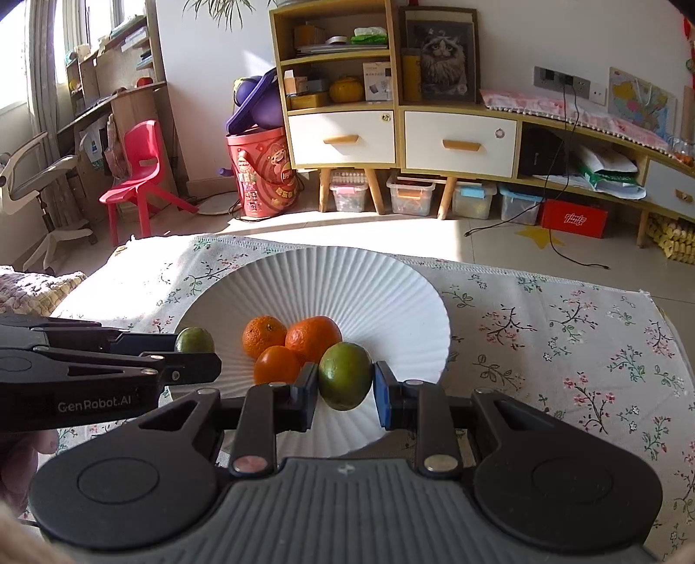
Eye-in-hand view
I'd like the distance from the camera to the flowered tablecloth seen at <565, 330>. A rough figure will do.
About 10 in
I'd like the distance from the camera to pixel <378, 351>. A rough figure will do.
About 9 in
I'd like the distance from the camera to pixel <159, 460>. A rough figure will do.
About 2 in
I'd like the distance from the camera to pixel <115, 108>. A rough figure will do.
About 41 in
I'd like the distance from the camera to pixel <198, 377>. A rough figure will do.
About 6 in
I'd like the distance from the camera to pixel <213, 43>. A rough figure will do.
About 41 in
